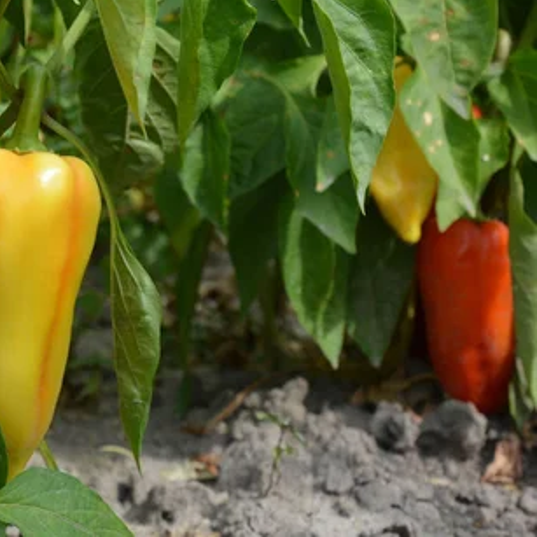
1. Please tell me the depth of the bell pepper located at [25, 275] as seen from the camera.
About 83.1 cm from the camera.
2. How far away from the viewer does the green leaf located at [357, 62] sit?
Depth: 80.5 cm.
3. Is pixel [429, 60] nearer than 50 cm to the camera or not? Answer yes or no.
No.
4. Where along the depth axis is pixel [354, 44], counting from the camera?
Close to 80.8 cm.
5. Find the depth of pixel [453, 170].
Depth: 106.5 cm.
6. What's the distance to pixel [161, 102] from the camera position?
Roughly 96.7 cm.
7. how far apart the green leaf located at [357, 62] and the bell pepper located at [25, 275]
Somewhere around 15.8 cm.
